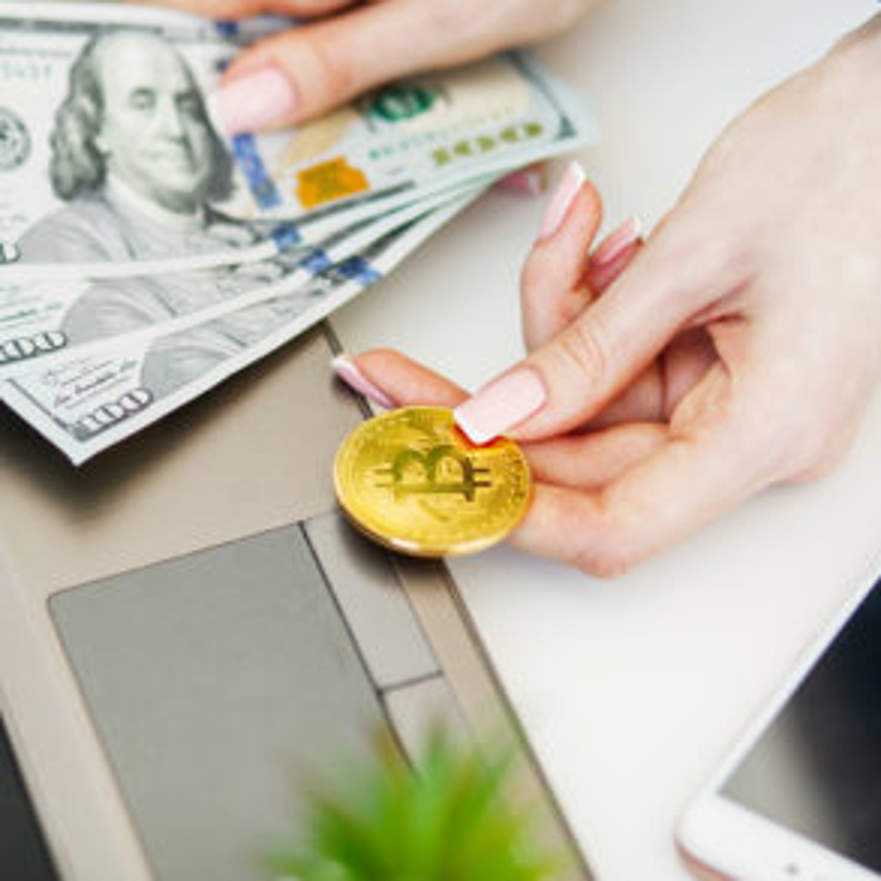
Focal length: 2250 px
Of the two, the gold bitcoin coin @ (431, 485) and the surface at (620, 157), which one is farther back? the surface at (620, 157)
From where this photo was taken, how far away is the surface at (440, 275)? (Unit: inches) 21.0 in
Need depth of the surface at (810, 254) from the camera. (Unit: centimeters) 48.2 cm
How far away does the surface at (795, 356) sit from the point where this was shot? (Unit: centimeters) 47.6 cm
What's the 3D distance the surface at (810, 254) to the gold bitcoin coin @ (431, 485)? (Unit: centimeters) 9.6 cm
